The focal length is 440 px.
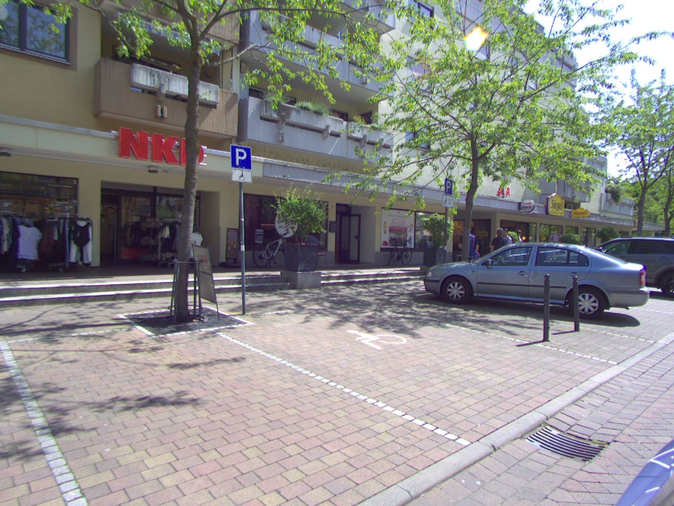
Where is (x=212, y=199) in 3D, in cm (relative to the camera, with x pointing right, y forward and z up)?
(-400, 1384, 165)

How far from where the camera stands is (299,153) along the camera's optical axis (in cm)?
1552

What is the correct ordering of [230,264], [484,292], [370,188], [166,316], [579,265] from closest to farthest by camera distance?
[166,316] < [579,265] < [484,292] < [230,264] < [370,188]

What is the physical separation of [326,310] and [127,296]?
397 centimetres

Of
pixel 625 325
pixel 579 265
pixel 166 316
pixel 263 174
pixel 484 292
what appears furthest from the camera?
pixel 263 174

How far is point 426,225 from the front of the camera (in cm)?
1604

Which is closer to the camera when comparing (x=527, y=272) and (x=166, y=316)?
(x=166, y=316)

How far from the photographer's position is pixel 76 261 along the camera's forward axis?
10.1 m

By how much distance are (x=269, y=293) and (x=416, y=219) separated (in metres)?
12.4

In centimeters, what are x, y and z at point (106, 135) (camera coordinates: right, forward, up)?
(-506, 929, 247)

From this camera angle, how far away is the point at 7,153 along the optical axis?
8.66m

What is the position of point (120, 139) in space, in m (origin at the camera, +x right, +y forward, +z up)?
(-4.73, 9.26, 2.39)

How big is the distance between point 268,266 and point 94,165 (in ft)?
19.3

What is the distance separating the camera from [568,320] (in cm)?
865

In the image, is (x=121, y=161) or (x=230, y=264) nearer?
(x=121, y=161)

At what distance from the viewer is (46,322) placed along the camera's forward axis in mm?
6300

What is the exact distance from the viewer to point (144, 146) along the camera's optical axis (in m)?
9.65

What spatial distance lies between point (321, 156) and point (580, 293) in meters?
10.6

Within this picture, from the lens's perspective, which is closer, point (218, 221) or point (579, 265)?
point (579, 265)

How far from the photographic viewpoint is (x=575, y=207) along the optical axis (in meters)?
30.6

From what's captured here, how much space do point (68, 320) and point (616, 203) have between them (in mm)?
42452

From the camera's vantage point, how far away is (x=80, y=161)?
1015 centimetres

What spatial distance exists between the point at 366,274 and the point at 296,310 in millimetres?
5554
